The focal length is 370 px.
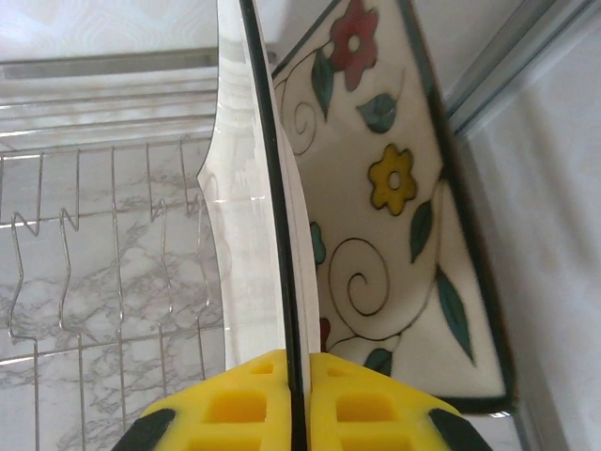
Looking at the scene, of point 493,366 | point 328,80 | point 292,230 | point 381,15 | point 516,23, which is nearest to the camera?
point 292,230

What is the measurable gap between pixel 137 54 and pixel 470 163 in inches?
13.83

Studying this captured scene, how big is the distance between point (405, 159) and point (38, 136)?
1.053ft

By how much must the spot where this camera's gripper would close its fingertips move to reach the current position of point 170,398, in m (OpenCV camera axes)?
(-0.025, -0.005, -0.025)

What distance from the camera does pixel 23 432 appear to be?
28.7cm

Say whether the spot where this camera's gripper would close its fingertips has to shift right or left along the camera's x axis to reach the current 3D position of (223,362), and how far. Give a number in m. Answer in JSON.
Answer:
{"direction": "left", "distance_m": 0.066}

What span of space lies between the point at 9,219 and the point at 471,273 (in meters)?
0.377

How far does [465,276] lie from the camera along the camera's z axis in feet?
0.463

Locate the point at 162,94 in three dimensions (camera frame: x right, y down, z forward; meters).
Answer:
(-0.113, -0.111, 0.303)

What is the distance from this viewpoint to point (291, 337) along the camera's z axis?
0.241ft

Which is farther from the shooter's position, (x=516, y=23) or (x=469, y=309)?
(x=516, y=23)

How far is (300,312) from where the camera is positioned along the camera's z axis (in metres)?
0.074

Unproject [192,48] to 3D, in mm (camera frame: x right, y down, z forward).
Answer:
(-78, -130, 265)

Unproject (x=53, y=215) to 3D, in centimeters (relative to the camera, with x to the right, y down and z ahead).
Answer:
(-22.5, -1.2, 33.3)

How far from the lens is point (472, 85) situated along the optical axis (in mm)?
361

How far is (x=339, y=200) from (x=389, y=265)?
0.051m

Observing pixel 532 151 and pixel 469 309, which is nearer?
pixel 469 309

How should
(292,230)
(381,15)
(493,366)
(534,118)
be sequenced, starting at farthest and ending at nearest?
(534,118), (381,15), (493,366), (292,230)

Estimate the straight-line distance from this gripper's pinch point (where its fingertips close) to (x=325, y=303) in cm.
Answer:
12.8

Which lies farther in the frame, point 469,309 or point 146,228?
point 146,228

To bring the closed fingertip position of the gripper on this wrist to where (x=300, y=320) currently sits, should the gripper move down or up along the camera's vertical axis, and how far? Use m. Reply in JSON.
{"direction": "up", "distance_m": 0.018}

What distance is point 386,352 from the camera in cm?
17.7

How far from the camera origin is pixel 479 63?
0.342 metres

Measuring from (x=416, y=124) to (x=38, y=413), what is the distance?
0.349m

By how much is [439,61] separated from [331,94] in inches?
7.20

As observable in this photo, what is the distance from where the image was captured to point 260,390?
0.233 ft

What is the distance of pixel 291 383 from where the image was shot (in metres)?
0.073
